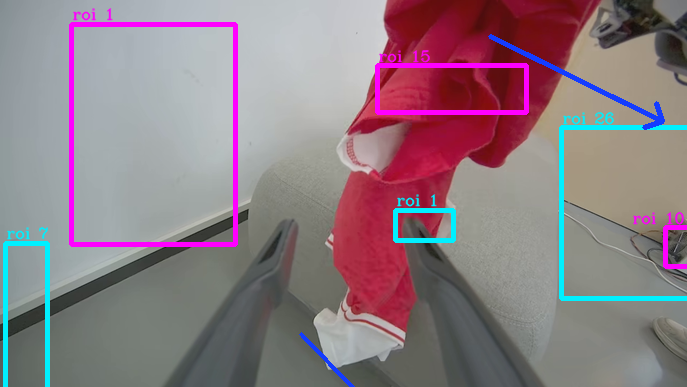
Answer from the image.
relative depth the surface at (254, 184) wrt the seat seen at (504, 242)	0.409 metres
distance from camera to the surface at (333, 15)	0.742 metres
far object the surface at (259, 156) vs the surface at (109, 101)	The surface at (259, 156)
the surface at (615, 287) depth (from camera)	0.970 metres
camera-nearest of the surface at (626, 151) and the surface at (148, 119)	The surface at (148, 119)
